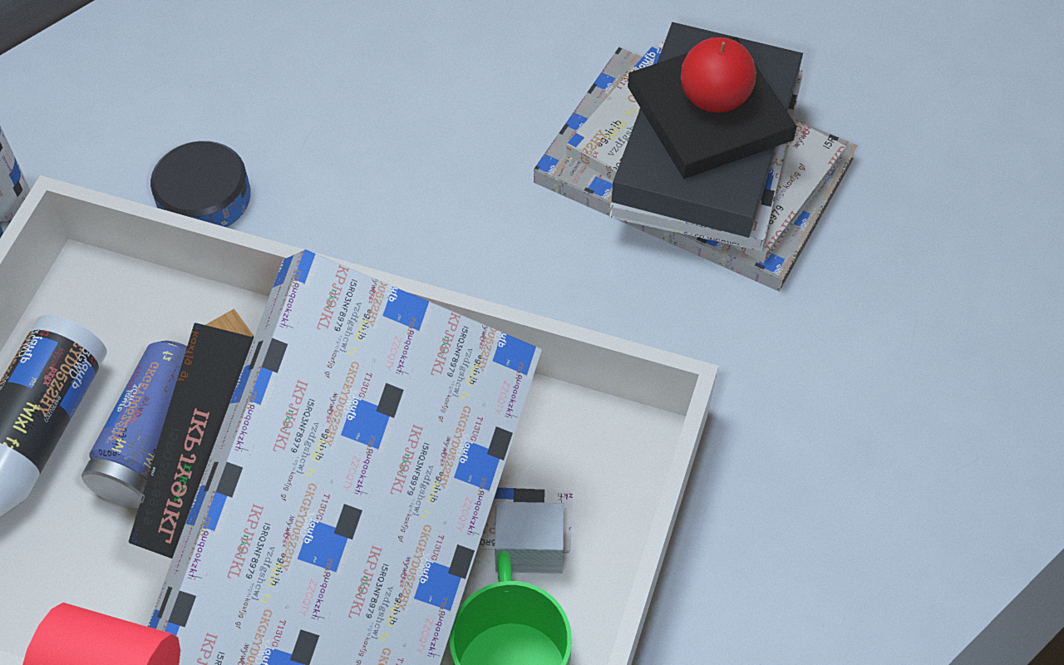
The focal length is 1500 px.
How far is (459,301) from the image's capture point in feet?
3.99

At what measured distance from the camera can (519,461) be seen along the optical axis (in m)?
1.22

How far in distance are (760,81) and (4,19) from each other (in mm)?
751

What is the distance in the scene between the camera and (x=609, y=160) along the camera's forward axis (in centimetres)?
134.1

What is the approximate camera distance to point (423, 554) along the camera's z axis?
3.345ft

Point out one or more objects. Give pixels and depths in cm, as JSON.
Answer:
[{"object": "can", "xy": [202, 183], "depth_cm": 132.9}, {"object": "box", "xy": [703, 130], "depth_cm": 127.3}]

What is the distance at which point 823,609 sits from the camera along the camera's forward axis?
3.799 ft

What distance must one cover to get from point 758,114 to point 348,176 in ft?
1.24

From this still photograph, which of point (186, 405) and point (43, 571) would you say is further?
point (43, 571)

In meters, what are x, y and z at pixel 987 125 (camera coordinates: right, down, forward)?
(0.429, -0.196, 1.411)

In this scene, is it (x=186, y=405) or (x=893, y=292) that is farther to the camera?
(x=893, y=292)

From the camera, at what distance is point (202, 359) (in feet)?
3.56

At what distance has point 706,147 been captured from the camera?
1263 mm

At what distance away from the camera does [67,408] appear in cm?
120.4

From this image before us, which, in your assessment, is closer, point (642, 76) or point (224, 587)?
point (224, 587)

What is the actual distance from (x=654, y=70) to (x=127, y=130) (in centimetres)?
49.8

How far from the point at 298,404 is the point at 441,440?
0.343 ft

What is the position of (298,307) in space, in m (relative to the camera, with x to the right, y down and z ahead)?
(-0.156, -0.016, 0.997)
